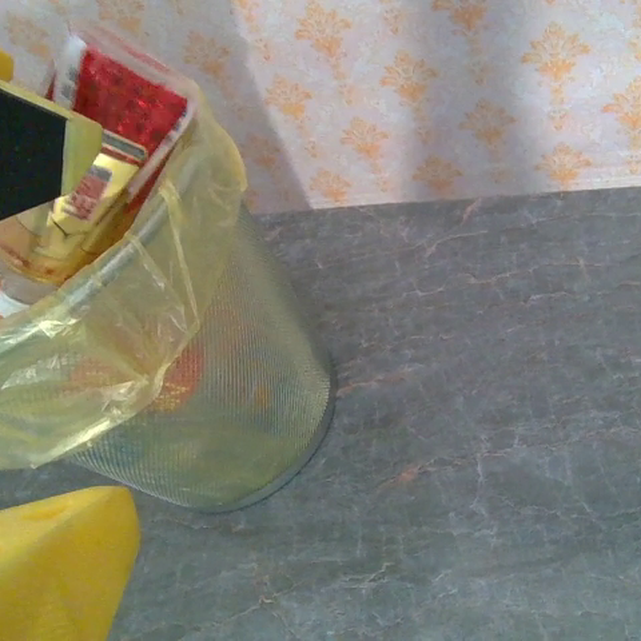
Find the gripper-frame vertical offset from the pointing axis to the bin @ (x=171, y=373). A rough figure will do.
It's 4 in down.
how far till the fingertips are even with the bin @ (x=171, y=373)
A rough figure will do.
It's 8 in.
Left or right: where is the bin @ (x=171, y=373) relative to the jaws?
Easy: left.
